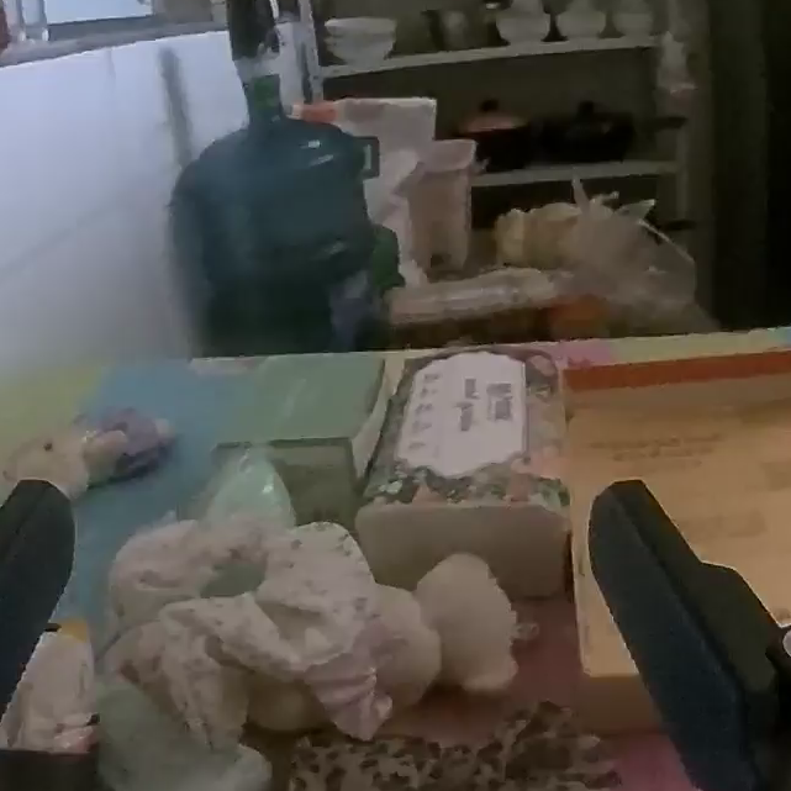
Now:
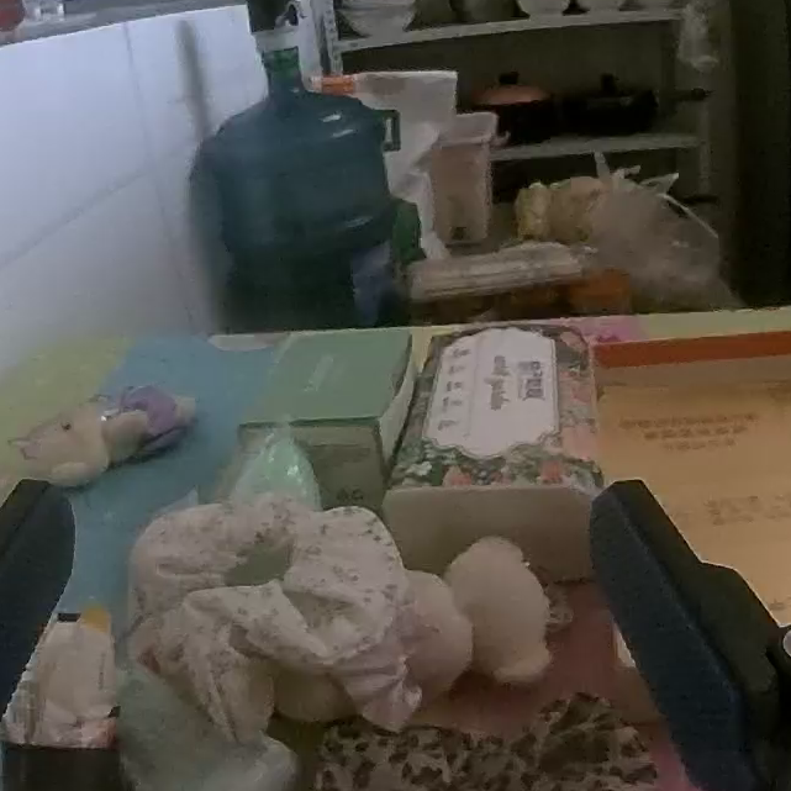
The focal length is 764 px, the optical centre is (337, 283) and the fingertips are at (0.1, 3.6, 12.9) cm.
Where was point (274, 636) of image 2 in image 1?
[247, 645]
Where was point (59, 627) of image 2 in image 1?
[45, 636]
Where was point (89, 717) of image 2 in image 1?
[69, 724]
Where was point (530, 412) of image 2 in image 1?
[498, 433]
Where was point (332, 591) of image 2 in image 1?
[304, 603]
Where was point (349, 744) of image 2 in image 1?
[321, 752]
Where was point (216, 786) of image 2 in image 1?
out of view
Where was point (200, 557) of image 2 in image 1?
[177, 571]
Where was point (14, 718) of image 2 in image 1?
[4, 723]
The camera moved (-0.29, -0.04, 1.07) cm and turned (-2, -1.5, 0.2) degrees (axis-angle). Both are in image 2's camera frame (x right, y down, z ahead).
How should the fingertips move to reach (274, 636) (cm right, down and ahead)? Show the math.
Match in image 1: (247, 645)
Lens distortion: too large to triangulate
Depth by eye ~ 19.4 cm
Right of the camera ~ -1.7 cm
Down from the camera ~ 9.7 cm
From the fingertips = (right, down, depth) - fingertips = (-1.7, 9.7, 19.4) - (0.1, 3.6, 12.9) = (-1.8, 6.1, 6.5) cm
Between the fingers? no
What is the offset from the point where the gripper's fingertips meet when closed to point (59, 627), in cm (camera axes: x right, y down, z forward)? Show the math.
Match in image 1: (45, 636)
Lens distortion: too large to triangulate
Depth by eye ~ 22.2 cm
Right of the camera ~ -9.2 cm
Down from the camera ~ 11.4 cm
From the fingertips = (right, down, depth) - fingertips = (-9.2, 11.4, 22.2) - (0.1, 3.6, 12.9) = (-9.3, 7.8, 9.3) cm
Between the fingers? no
